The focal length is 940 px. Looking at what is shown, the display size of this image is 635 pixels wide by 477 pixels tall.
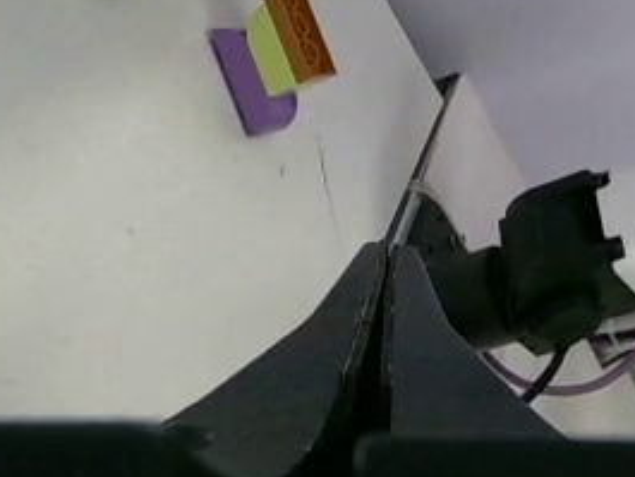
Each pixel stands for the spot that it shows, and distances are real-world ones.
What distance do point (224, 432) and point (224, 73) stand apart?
46.0 cm

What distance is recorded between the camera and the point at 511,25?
30.75 inches

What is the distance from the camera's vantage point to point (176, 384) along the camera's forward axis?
42.0cm

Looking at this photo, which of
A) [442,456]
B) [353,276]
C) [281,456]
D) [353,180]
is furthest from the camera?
[353,180]

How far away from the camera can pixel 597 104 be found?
802 mm

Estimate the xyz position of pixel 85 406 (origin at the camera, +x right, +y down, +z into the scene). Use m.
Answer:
(-0.087, 0.063, 0.376)

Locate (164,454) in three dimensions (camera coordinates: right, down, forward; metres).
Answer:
(-0.005, 0.008, 0.036)

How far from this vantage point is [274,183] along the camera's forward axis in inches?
20.96

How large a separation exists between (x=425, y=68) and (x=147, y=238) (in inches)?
17.92

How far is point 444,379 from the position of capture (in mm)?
93

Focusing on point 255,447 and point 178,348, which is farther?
point 178,348

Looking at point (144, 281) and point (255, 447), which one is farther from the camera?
point (144, 281)

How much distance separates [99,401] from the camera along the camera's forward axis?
0.383 meters

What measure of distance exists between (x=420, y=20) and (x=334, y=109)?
0.220 m

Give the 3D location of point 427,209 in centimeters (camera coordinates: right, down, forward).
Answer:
(8.0, -2.1, 67.2)

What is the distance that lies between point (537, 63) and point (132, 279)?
0.494 m

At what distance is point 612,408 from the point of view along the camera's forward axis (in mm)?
907

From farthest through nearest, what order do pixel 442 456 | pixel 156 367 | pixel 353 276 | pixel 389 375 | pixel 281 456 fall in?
pixel 156 367, pixel 353 276, pixel 389 375, pixel 281 456, pixel 442 456

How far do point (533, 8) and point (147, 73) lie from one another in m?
0.415

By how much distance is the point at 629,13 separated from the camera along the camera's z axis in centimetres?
74.6

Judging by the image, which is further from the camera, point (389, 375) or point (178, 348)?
point (178, 348)

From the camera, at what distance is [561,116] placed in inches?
32.24

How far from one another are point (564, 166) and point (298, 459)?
0.814 metres
